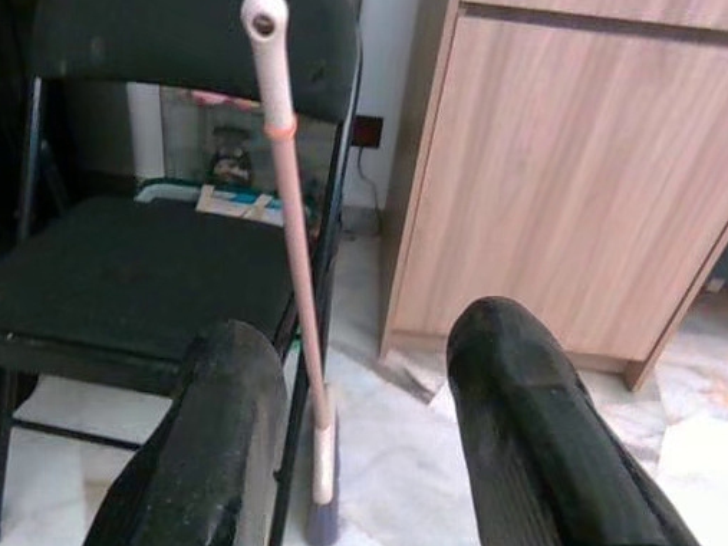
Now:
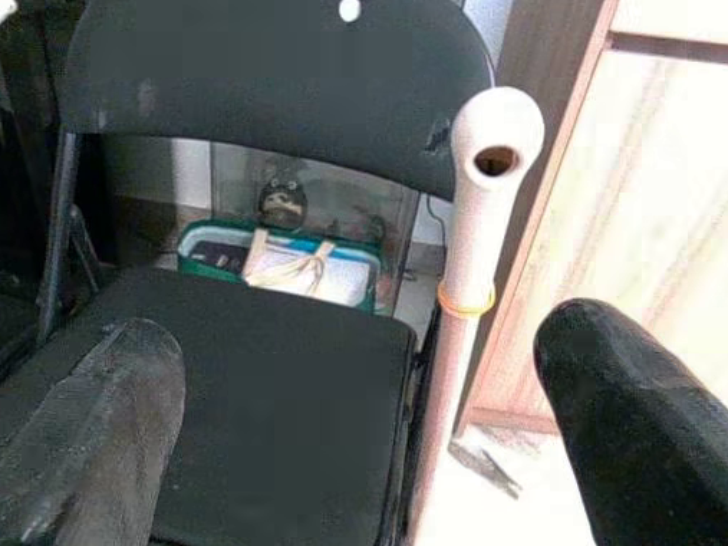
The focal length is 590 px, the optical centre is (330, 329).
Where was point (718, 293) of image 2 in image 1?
[575, 217]
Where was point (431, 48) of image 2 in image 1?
[309, 6]
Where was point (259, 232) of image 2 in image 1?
[206, 187]
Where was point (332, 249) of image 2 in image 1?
[269, 200]
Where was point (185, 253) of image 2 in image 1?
[142, 202]
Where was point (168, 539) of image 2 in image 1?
[115, 348]
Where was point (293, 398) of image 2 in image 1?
[215, 274]
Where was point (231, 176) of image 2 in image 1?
[182, 143]
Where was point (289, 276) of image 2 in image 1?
hidden
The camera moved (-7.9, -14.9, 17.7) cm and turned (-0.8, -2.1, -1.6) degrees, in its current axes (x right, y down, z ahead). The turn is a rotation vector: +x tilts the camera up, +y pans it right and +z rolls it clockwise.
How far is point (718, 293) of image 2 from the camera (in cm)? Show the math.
In image 1: (575, 217)
Lens distortion: small
Corrected for the turn = (575, 217) rotated by (0.8, 2.1, 1.6) degrees = (605, 214)
Parallax in x = 605 - 718 = -113 px
Pixels from centre = 605 - 330 = 275 px
Depth = (focal length · move right - pixels from centre · move ahead) / parallax = (590 · (-7.9) - 275 · 17.7) / (-113) = (-4661 - 4867.5) / (-113) = -9528.5 / (-113) = 84.3 cm
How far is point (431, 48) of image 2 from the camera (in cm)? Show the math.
In image 1: (309, 6)
Lens distortion: small
Corrected for the turn = (309, 6) rotated by (0.8, 2.1, 1.6) degrees = (340, -5)
Parallax in x = 340 - 431 = -91 px
Pixels from centre = 340 - 330 = 10 px
Depth = (focal length · move right - pixels from centre · move ahead) / parallax = (590 · (-7.9) - 10 · 17.7) / (-91) = (-4661 - 177) / (-91) = -4838 / (-91) = 53.2 cm
